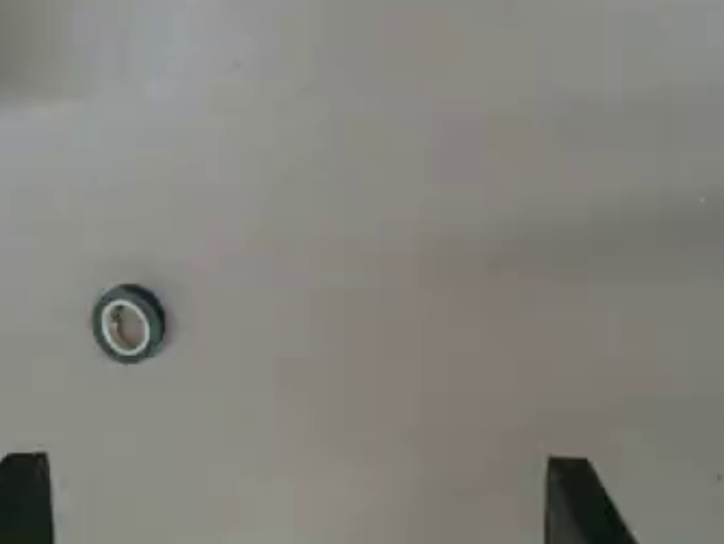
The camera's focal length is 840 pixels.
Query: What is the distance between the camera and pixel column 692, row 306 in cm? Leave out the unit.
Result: 61.6
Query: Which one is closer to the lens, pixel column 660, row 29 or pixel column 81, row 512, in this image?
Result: pixel column 660, row 29
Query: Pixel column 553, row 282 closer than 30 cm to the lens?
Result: no
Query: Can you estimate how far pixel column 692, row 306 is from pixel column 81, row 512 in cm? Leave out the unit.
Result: 48.4
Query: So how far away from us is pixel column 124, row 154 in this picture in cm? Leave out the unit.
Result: 59.4
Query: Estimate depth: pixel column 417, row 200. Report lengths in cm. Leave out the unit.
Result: 59.9
